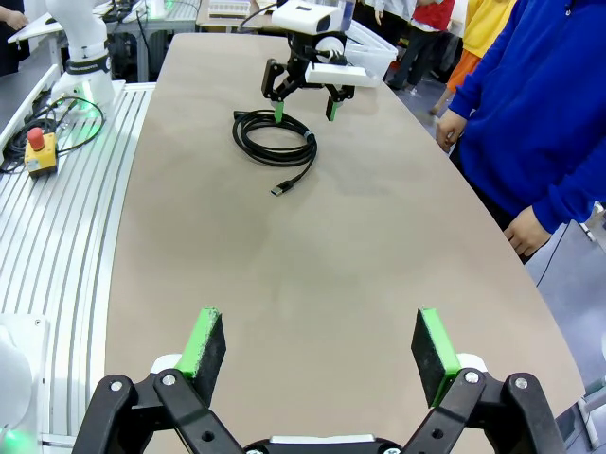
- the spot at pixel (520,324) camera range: 41 cm.
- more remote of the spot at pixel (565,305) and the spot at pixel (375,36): The spot at pixel (565,305).
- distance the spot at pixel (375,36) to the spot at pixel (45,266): 97 cm.
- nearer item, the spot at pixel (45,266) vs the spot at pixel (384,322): The spot at pixel (384,322).
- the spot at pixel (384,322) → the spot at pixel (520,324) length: 22 cm.
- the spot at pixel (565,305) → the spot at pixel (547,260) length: 37 cm.
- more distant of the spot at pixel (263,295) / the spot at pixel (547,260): The spot at pixel (547,260).
